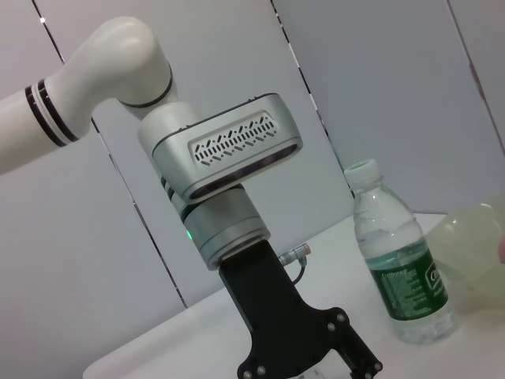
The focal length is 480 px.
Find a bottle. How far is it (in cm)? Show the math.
Position in the image: (402, 272)
Edges: (357, 162), (434, 342)
Size in the image = sqrt((434 - 357)^2 + (342 - 162)^2) = 196 px
Real size: about 18.1 cm
Distance from the camera = focal length * real size / size in the image = 480 * 18.1 / 196 = 44.3 cm
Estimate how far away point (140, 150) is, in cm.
85.5
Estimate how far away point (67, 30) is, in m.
0.819
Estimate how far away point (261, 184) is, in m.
0.930
